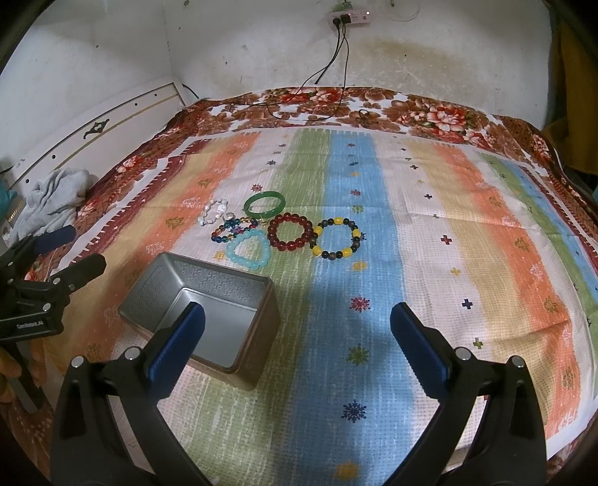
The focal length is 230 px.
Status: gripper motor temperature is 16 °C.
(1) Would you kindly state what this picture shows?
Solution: The picture shows robotic grippers near a group of colourful bracelets and a rectangular metal container on a striped cloth.
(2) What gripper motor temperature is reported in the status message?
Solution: The reported gripper motor temperature is 16 °C.
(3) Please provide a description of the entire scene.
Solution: A multicoloured striped cloth is spread over a floral-patterned covering, with several beaded bracelets and an open metal container resting on it. Dark gripper jaws with blue pads extend into the view from the bottom, and another gripper is visible at the left. Behind them is a pale, stained wall with a power outlet and hanging cables.
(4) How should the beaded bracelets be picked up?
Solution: Gently, without pulling on the beads.
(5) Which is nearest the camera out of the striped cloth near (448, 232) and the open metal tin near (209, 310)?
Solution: The open metal tin
